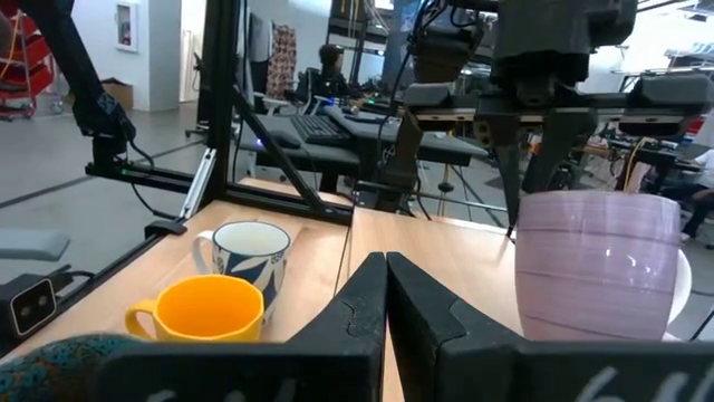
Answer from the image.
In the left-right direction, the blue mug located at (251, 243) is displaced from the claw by 137 mm to the left.
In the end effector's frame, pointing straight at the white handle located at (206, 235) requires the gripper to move down.
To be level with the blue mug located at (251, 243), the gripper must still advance 300 mm.
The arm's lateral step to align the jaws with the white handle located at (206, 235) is 183 mm to the left.
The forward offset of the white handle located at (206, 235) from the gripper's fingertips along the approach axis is 286 mm.
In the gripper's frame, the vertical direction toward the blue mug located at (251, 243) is down.
